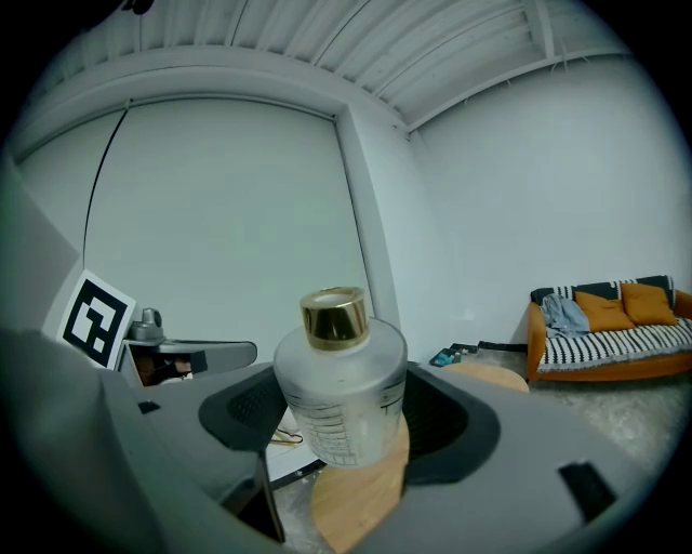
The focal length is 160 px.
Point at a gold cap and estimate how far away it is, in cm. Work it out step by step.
Position in the image: (332, 315)
Edges: (304, 323), (366, 315)
Span in the image = √((366 − 304)² + (323 − 315)²) = 63 px
Real span ≈ 3.1 cm
Distance from the camera = focal length × real span / span in the image = 160 × 3.1 / 63 = 7.9 cm
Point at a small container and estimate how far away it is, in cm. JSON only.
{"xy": [340, 395], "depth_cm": 6.5}
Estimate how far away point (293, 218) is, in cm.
91.9
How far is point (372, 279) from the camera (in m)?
1.190
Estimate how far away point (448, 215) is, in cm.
156.1
